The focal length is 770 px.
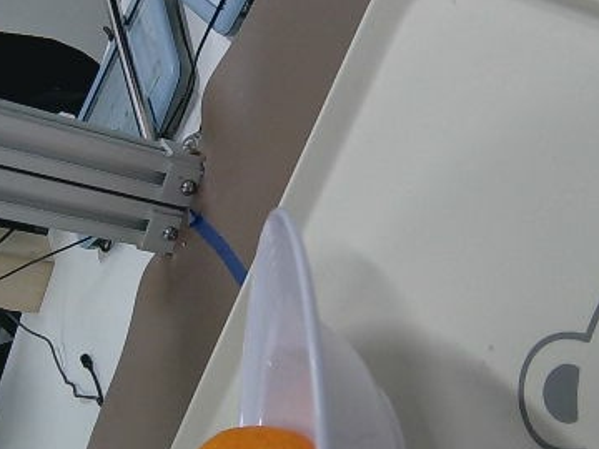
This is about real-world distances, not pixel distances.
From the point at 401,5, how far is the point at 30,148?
0.753 ft

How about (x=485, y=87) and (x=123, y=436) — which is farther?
(x=123, y=436)

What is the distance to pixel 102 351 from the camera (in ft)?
2.530

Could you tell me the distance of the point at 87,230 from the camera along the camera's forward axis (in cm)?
46.6

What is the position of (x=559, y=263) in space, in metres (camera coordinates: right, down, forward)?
(0.076, 0.012, 0.231)

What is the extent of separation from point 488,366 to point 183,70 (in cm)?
50.4

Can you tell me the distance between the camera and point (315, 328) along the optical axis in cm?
21.0

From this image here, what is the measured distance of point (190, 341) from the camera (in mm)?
439

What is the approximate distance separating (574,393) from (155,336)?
0.312m

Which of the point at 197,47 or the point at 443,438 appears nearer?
the point at 443,438

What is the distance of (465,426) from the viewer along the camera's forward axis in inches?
9.89

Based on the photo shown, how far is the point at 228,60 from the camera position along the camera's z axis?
47.5 cm

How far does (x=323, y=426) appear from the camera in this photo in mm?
182

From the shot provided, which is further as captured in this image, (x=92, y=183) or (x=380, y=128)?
(x=92, y=183)

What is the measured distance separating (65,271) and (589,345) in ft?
2.654

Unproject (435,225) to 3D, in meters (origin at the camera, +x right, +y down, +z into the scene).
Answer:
(0.049, 0.000, 0.282)

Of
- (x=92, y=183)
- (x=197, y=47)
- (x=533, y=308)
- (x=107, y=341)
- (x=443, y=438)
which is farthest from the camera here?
(x=107, y=341)

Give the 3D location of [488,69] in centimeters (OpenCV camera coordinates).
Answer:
(6.6, -5.5, 27.6)

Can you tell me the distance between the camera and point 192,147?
0.493 metres

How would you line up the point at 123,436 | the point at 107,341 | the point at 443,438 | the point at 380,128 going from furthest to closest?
1. the point at 107,341
2. the point at 123,436
3. the point at 380,128
4. the point at 443,438

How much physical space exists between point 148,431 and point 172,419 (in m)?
0.033

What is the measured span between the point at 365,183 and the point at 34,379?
2.614 feet

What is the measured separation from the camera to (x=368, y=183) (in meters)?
0.324
